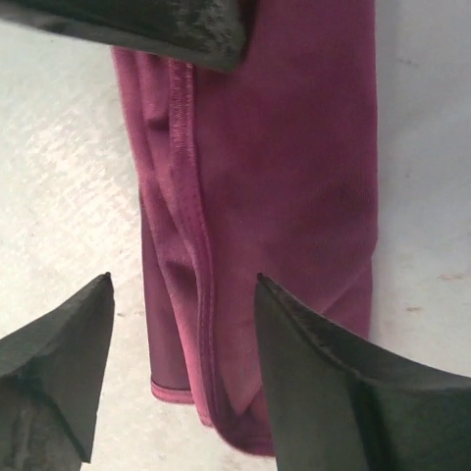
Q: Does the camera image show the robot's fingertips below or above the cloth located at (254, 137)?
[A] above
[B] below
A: B
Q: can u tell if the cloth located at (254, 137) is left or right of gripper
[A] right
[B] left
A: A
